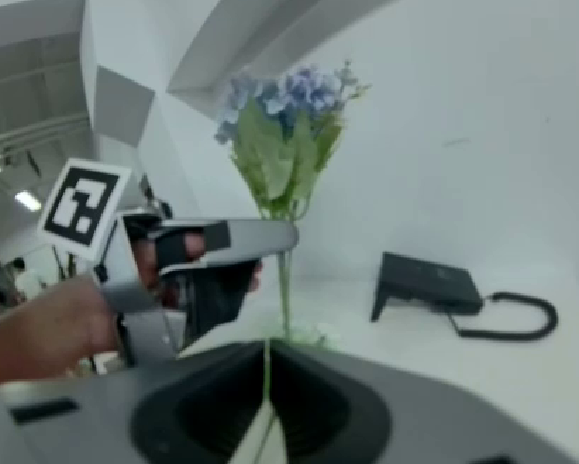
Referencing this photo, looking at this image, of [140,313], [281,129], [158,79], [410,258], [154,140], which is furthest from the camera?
[154,140]

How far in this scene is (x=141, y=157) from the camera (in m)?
0.751

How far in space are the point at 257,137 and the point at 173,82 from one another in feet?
1.903

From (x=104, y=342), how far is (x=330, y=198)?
0.503 metres

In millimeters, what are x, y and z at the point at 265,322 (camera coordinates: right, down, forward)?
(-59, 234, 521)

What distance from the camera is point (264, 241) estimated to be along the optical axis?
0.154 metres

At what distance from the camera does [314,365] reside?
76 mm

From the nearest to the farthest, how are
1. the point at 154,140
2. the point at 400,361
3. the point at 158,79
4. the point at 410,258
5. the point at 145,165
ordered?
1. the point at 400,361
2. the point at 410,258
3. the point at 158,79
4. the point at 154,140
5. the point at 145,165

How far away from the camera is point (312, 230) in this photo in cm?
59.7

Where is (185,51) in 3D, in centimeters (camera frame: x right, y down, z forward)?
(-24.5, -45.3, 39.7)

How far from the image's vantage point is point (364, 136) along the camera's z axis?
1.369 ft

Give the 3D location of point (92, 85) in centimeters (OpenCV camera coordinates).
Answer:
(-65.7, -51.8, 46.3)

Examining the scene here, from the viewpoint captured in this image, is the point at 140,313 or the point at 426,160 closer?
the point at 140,313

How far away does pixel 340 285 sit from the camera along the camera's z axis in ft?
1.897

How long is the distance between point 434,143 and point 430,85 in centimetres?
10.4

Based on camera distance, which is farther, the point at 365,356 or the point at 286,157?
the point at 365,356

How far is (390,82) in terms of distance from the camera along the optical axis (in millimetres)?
342

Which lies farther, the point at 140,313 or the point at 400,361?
the point at 400,361

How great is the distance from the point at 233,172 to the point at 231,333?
47.6cm

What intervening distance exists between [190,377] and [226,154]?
663mm

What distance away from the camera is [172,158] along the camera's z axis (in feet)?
1.849

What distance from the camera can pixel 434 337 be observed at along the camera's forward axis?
305 millimetres

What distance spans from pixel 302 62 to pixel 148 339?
1.865 feet
